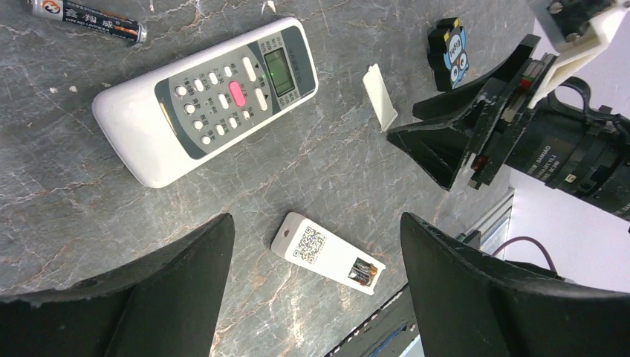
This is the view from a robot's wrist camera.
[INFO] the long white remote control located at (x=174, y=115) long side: 13.2cm
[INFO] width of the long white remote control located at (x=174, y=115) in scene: 5.3cm
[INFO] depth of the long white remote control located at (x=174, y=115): 16.5cm
